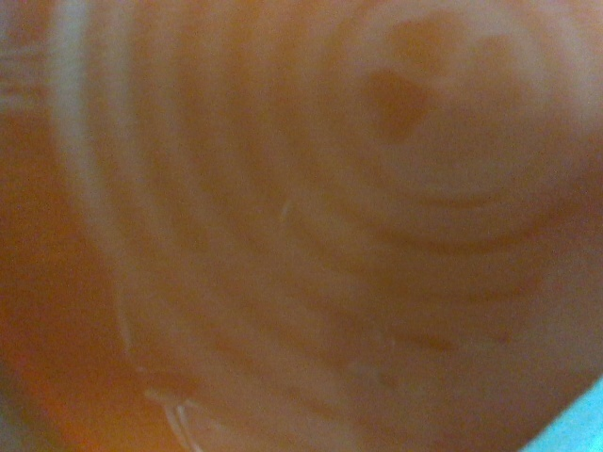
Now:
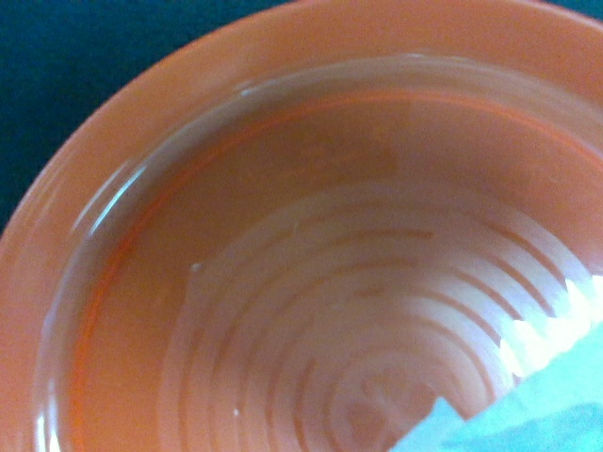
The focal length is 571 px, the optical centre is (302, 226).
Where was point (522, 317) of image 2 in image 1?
out of view
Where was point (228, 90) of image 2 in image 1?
out of view
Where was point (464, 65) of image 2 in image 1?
out of view
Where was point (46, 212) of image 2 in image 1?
out of view
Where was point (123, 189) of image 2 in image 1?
out of view
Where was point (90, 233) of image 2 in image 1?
out of view
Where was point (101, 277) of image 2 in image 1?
out of view
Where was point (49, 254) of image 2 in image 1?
out of view
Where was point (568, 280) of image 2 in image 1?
out of view
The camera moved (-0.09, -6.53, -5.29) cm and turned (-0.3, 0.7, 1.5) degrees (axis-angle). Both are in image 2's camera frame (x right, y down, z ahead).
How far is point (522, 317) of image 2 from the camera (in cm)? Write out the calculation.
Same point in image 1: out of view, so can't triangulate
Depth: about 13.6 cm
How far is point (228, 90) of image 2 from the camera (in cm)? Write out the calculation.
Same point in image 1: out of view, so can't triangulate
Depth: about 12.6 cm
